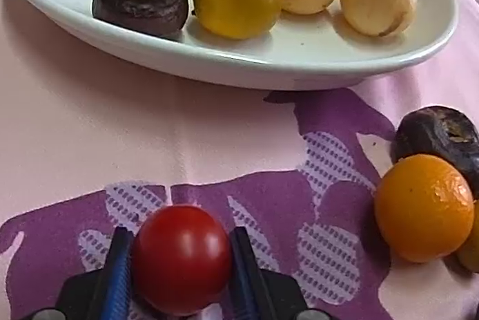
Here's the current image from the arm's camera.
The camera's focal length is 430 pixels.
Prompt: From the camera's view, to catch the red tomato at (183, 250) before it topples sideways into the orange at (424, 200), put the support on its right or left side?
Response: right

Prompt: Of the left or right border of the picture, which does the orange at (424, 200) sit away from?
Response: left

